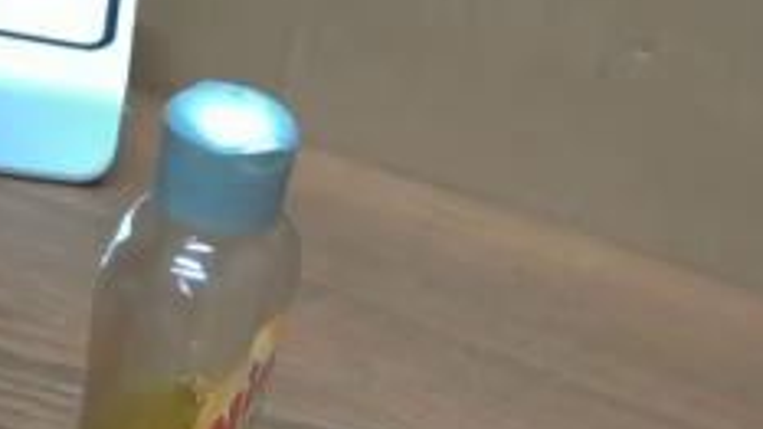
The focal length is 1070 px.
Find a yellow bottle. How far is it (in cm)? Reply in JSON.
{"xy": [201, 260], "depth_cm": 24.0}
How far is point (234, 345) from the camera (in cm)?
24.7
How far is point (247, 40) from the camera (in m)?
0.640
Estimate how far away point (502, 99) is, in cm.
61.8
